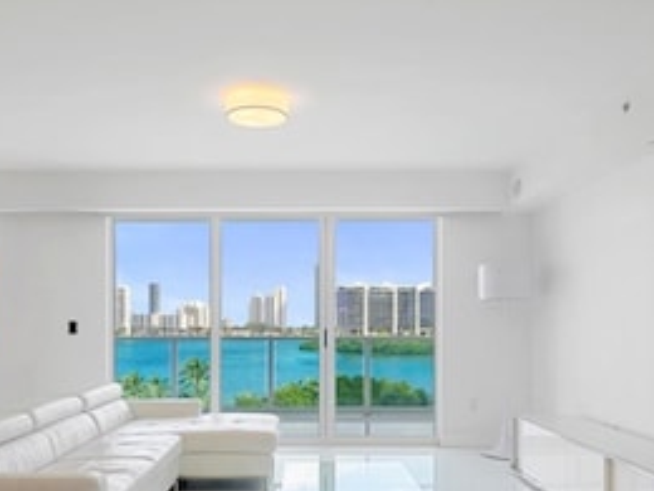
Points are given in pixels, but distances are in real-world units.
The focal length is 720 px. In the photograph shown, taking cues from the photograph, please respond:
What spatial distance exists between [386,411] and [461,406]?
2.57 feet

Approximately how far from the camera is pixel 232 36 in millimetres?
3765

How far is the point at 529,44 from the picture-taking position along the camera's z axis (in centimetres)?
394

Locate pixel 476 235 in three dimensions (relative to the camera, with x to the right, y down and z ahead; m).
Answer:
(1.47, -0.07, 7.24)

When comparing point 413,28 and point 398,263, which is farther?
point 398,263

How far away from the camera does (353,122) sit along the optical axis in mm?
5336

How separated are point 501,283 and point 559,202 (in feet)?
2.85

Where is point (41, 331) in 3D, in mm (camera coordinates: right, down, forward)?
(-2793, 850, 6890)

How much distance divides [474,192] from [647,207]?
2181mm

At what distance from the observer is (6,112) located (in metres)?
5.03

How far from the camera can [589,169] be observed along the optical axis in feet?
17.4

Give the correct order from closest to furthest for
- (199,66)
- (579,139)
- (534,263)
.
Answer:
1. (199,66)
2. (579,139)
3. (534,263)

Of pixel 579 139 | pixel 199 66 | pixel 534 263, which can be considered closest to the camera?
pixel 199 66

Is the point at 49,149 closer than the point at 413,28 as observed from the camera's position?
No

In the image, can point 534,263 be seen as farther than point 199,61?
Yes

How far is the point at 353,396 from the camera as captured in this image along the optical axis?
7299 mm

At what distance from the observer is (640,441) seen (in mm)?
4472

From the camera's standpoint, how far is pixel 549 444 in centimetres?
505

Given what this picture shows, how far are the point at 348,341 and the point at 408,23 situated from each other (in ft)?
13.7

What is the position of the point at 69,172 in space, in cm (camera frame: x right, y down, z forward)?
(-246, -67, 690)

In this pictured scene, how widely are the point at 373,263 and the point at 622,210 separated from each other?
2.67 meters

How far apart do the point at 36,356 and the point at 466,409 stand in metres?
4.25

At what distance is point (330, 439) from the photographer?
7126 millimetres
